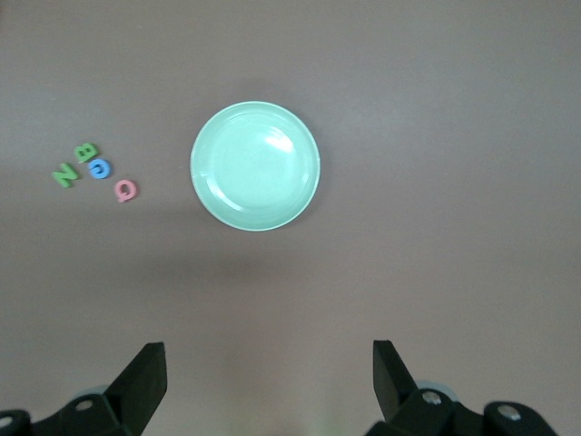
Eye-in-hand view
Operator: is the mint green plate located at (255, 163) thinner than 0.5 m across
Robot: yes
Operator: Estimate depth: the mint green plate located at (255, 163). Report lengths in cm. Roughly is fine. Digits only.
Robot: 56
